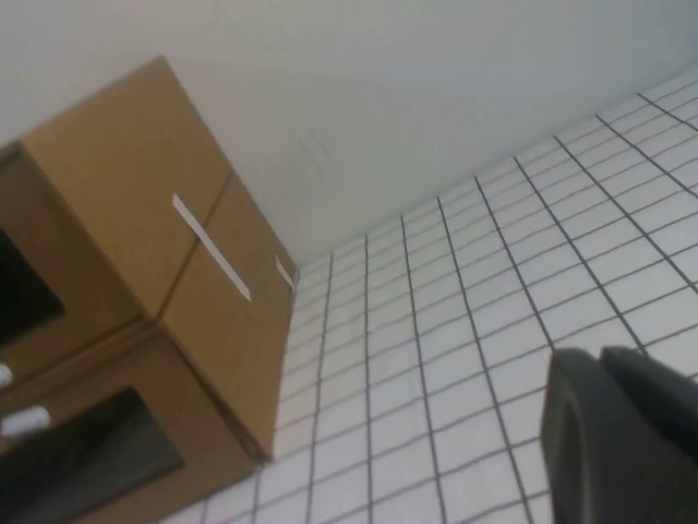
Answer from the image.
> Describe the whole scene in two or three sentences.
The view is tilted and shows a white surface marked with a grid of dark lines, with a plain pale wall behind it. On the left stands a brown, boxy object with dark openings and thin white strips on its side. A blurry dark shape pokes in at the lower right corner.
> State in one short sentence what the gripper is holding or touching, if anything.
The gripper doesn't appear to be holding or touching anything.
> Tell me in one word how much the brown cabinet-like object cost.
Unknown
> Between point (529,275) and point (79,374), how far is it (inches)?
13.8 inches
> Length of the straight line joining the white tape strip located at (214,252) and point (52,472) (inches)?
8.7 inches
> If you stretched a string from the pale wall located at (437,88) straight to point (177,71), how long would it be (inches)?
11.3 inches
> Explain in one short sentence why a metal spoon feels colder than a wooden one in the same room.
Metal conducts heat away from your hand faster than wood does.
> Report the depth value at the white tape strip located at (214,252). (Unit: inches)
23.7 inches
